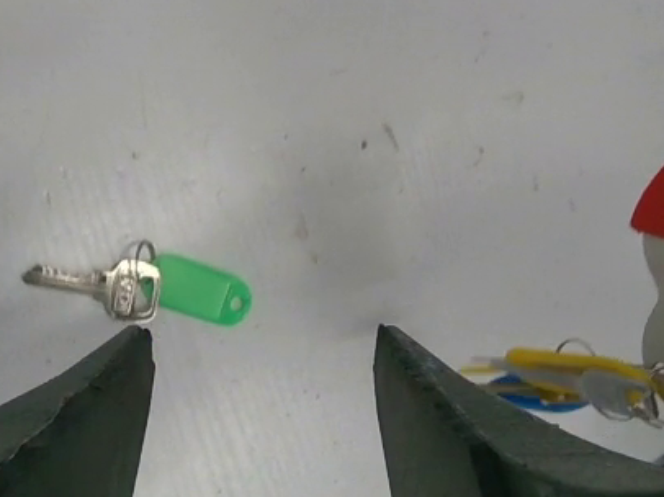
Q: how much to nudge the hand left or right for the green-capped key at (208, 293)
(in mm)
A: 25 mm left, approximately.
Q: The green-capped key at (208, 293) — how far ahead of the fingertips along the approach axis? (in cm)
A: About 7.9 cm along the axis.
